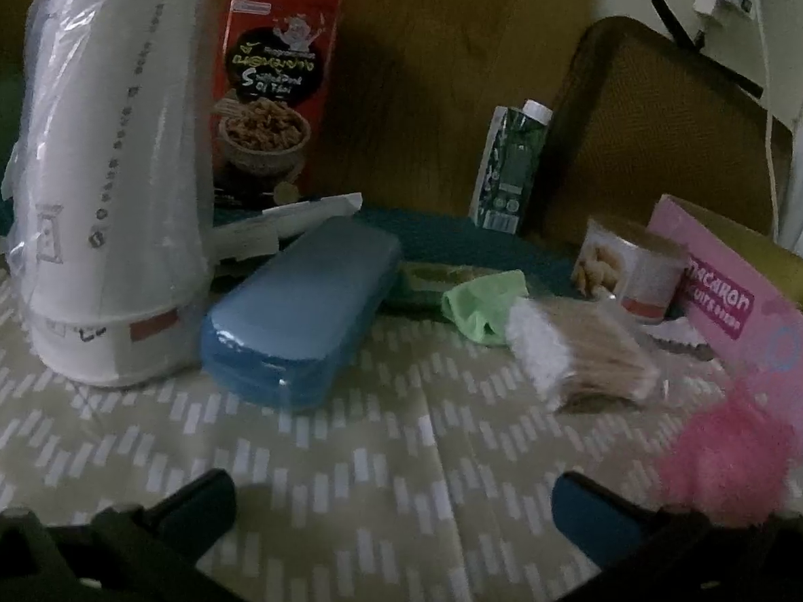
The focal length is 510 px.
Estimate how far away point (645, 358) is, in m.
0.234
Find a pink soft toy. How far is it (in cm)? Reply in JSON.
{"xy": [725, 467], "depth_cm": 15.3}
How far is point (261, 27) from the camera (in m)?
0.289
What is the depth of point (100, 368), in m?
0.164
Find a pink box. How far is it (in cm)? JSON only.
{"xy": [786, 329], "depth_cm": 24.6}
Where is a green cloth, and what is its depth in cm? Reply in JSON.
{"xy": [476, 304], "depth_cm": 25.3}
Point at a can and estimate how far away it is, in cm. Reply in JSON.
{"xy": [627, 261], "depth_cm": 31.6}
